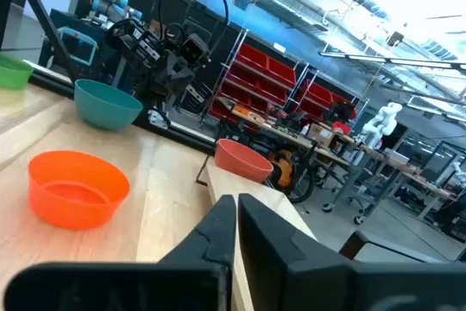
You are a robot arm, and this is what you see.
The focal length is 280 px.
[request] How much is the width of the orange bowl near <78, 191>, in cm?
[reply] About 11.3 cm
[request] Where along the depth axis is the orange bowl near <78, 191>, counting from the camera, in cm?
[reply] About 38.0 cm
[request] What distance is the teal bowl near <107, 107> from the camera at, in cm?
[reply] About 55.6 cm
